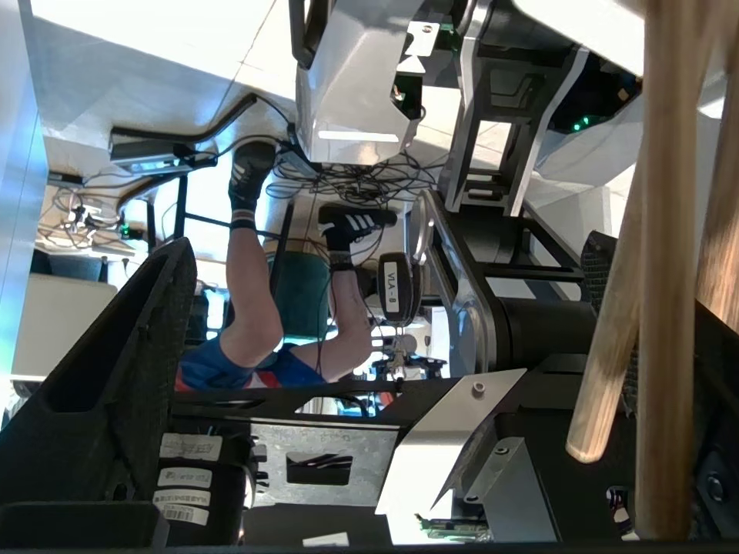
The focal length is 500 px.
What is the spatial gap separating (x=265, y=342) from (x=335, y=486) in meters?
0.904

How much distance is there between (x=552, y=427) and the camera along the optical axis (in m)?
0.381

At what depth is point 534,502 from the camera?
36.5 centimetres

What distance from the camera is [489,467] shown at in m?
0.406

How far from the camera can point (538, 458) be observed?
0.366m

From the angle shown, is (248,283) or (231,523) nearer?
(231,523)

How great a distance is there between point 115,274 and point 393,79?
7.046ft

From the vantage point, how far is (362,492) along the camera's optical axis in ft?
1.405

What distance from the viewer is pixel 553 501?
349 mm

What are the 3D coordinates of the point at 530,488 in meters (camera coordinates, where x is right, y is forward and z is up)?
(0.118, 0.369, -0.156)

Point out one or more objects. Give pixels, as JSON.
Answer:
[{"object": "light-wood chopsticks", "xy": [663, 268]}]

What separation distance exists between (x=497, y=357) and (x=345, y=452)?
15.9cm

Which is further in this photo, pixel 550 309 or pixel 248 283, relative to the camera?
pixel 248 283

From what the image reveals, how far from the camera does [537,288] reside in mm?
582

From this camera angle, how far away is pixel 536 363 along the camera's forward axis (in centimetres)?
44.5

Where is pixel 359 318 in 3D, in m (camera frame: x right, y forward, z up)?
(-0.037, 1.603, -0.131)

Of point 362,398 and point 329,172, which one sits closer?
point 362,398

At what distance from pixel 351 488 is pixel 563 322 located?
0.244 meters
